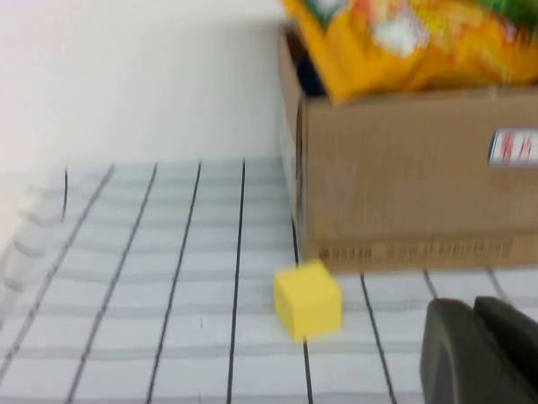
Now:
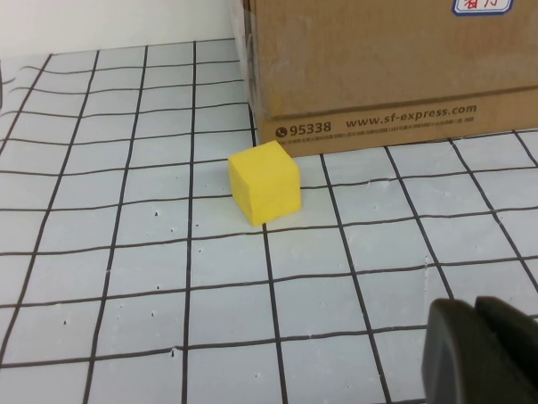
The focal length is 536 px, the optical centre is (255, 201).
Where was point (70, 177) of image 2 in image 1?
[123, 285]
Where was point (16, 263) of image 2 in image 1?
[66, 366]
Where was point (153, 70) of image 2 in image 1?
[205, 185]
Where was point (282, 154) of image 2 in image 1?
[326, 278]
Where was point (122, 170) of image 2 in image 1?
[171, 281]
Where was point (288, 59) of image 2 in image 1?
[333, 190]
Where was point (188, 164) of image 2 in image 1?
[233, 278]
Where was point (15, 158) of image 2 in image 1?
[75, 264]
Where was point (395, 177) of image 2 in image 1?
hidden
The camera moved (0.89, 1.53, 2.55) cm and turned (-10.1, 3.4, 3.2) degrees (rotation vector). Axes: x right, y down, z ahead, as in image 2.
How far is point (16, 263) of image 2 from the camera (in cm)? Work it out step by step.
Match in image 1: (66, 366)
Lens distortion: small
Without the rotation = (66, 366) rotated by (10.1, -3.4, -3.2) degrees = (45, 280)
Disparity in x = 45 − 16 = 29 px
Pixels from centre = 45 − 255 = -210 px
Depth = (focal length × move right − pixels from centre × move ahead) ÷ disparity = (536 × 0.89 − (-210) × 2.55) ÷ 29 = (477.04 − (-535.5)) ÷ 29 = 1012.54 ÷ 29 = 34.9 cm
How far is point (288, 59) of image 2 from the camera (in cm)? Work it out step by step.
Match in image 1: (333, 190)
Lens distortion: small
Without the rotation = (333, 190) rotated by (10.1, -3.4, -3.2) degrees = (299, 91)
Disparity in y = 91 − 59 = 32 px
Pixels from centre = 91 − 201 = -110 px
Depth = (focal length × move down − pixels from centre × move ahead) ÷ disparity = (536 × 1.53 − (-110) × 2.55) ÷ 32 = (820.08 − (-280.5)) ÷ 32 = 1100.58 ÷ 32 = 34.4 cm
